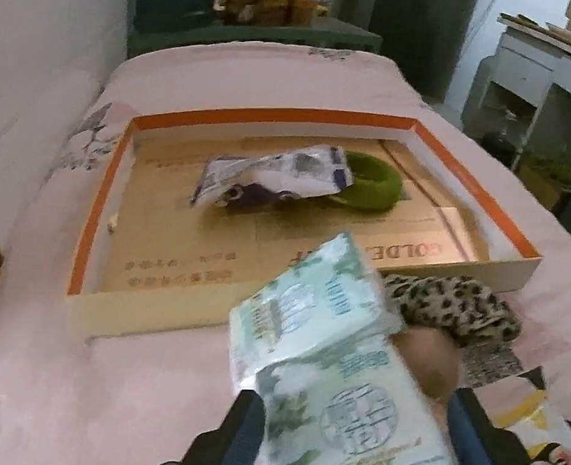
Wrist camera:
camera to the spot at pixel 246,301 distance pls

~18.4 centimeters

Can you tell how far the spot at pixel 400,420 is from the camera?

~9.8 centimeters

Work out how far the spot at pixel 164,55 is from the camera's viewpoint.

~63.9 centimeters

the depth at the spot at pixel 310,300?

~15.4 centimeters

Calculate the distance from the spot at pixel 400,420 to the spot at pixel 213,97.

~47.3 centimeters

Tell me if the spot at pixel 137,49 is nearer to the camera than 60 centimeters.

no

